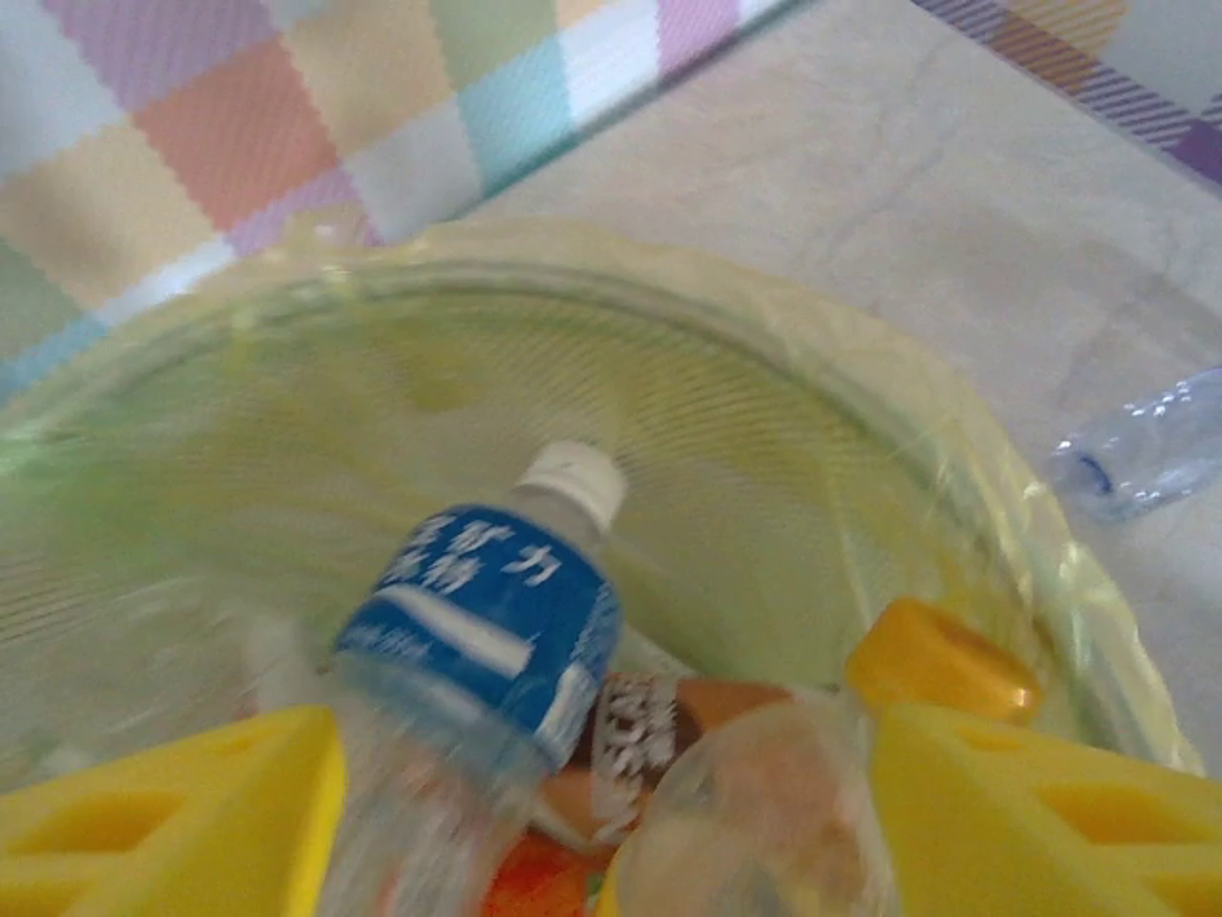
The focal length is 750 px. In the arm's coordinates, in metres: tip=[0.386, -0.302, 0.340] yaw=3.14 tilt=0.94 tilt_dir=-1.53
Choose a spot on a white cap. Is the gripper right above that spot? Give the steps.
White cap: pixel (569, 469)
Where the gripper would land: (632, 800)
Error right in the image: about -0.015 m
Error up in the image: about 0.090 m
Image right, in the arm's axes = (cos(yaw), sin(yaw)) = (cos(3.14), sin(3.14)) = (-1.000, 0.002)
Image up, in the arm's axes = (-sin(yaw), cos(yaw)) = (-0.002, -1.000)
Move = error right * image right + error up * image up = -0.015 * (-1.000, 0.002) + 0.090 * (-0.002, -1.000) = (0.015, -0.090) m
Goal = tip + move = (0.386, -0.302) + (0.015, -0.090) = (0.401, -0.392) m
Distance to move = sqrt(0.015^2 + (-0.090)^2) = 0.091 m
Lined up (within 0.02 m)? 0.091 >= 0.02, so no
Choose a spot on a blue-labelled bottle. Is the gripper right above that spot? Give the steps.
Blue-labelled bottle: pixel (472, 658)
Where the gripper would land: (632, 800)
Error right in the image: about -0.033 m
Error up in the image: about 0.027 m
Image right, in the arm's axes = (cos(yaw), sin(yaw)) = (cos(3.14), sin(3.14)) = (-1.000, 0.002)
Image up, in the arm's axes = (-sin(yaw), cos(yaw)) = (-0.002, -1.000)
Move = error right * image right + error up * image up = -0.033 * (-1.000, 0.002) + 0.027 * (-0.002, -1.000) = (0.033, -0.027) m
Goal = tip + move = (0.386, -0.302) + (0.033, -0.027) = (0.419, -0.329) m
Distance to move = sqrt(0.033^2 + (-0.027)^2) = 0.043 m
Lined up (within 0.02 m)? 0.043 >= 0.02, so no
